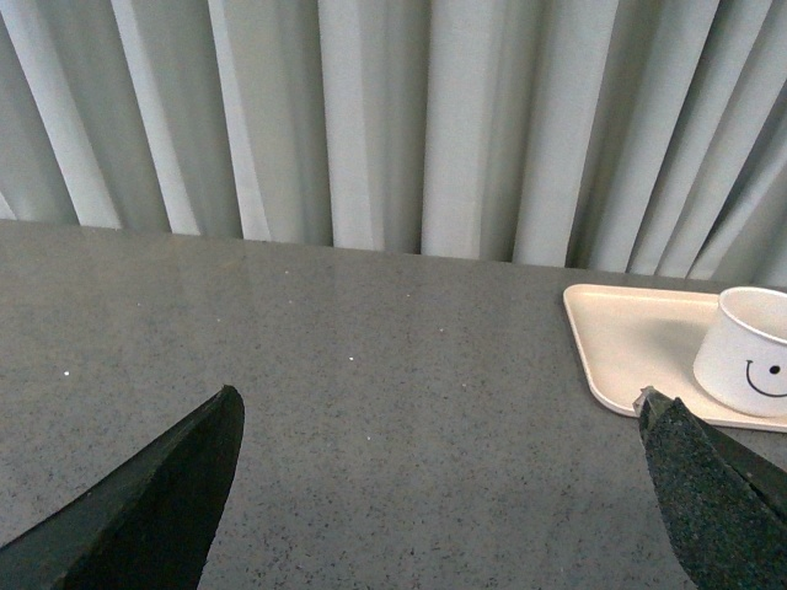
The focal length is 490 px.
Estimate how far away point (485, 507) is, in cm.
34.9
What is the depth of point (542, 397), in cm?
44.6
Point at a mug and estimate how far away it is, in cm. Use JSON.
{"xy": [749, 349], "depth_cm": 40.2}
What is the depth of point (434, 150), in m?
0.60
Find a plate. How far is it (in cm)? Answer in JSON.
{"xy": [627, 339], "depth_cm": 52.6}
